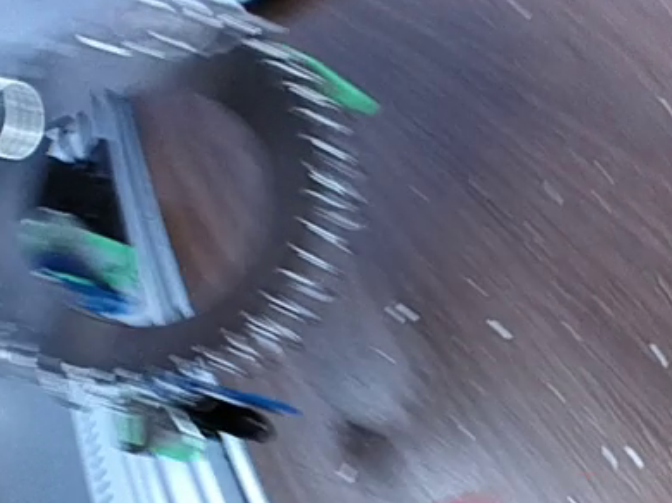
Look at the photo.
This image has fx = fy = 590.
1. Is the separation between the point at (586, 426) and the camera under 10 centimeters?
no
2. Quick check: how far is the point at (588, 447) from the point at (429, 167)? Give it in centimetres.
Between the point at (588, 447) and the point at (429, 167), the distance is 17.0 centimeters.
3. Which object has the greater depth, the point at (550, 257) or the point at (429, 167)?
In terms of distance to the camera, between the point at (550, 257) and the point at (429, 167) the larger belongs to the point at (429, 167).
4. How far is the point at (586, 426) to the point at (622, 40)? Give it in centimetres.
The Euclidean distance from the point at (586, 426) to the point at (622, 40) measures 20.0 centimeters.
